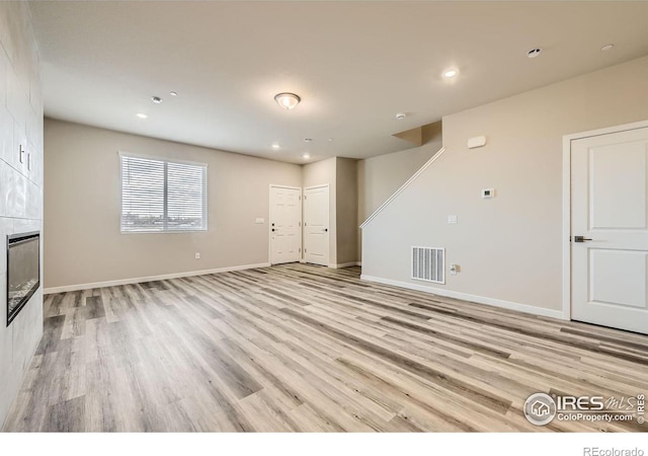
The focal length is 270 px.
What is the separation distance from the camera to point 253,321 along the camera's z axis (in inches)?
123

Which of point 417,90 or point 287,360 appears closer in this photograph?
point 287,360

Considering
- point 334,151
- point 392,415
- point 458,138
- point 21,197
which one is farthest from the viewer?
point 334,151

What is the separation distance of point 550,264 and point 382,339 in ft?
7.66

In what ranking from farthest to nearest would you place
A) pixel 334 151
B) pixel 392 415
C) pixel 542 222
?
pixel 334 151 → pixel 542 222 → pixel 392 415

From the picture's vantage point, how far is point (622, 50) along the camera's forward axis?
8.55ft

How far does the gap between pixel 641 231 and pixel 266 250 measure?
640cm

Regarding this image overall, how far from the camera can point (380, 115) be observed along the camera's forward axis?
4.20m

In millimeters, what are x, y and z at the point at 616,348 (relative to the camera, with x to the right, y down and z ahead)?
(2630, 1080, 2432)

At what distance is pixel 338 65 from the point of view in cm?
288

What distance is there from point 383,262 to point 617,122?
11.3 feet

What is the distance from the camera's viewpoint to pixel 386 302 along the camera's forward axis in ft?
12.5

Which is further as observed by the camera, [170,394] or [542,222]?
[542,222]

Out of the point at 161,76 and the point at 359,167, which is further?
the point at 359,167

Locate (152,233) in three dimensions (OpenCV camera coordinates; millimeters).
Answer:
(-3383, 110, 5324)

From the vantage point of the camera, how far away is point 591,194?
9.82 ft

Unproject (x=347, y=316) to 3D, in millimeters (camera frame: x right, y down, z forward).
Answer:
(287, 1069, 3260)

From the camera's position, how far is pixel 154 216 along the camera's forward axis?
536 cm

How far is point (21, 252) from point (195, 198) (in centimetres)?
406

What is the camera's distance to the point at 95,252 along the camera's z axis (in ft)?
15.5

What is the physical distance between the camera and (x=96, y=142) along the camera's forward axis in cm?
474

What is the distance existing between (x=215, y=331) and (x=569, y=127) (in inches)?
180

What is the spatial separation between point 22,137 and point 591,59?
16.8 ft
